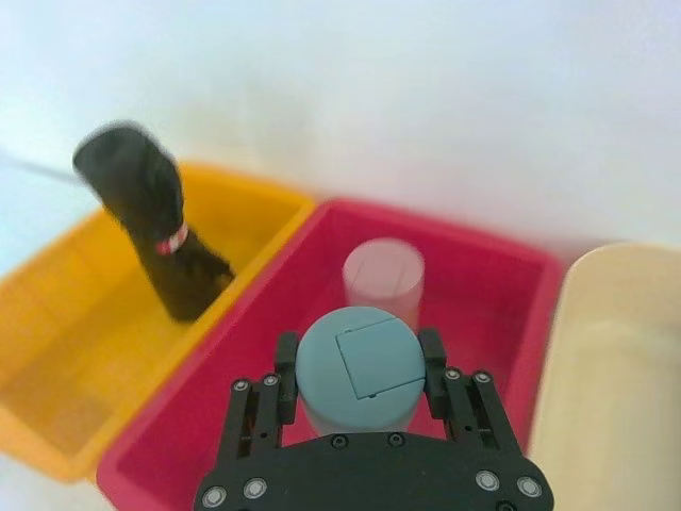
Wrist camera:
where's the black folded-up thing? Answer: in the yellow-orange bin
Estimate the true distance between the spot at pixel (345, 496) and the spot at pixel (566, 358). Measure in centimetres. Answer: 25.4
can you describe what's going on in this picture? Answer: a black gripper is holding a round container with a blue-grey top over a pinkish-red bin, which has a pale pink-topped cylinder in it. to the left is a yellow-orange bin with a dark item leaning in it, and to the right is a cream bin that looks empty from here. the background is a plain whitish surface, and the shot is a bit blurry.
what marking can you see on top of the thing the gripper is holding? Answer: its top has a thin dark outline of a squarish flap or panel.
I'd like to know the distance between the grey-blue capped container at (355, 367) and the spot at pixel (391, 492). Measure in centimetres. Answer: 5.7
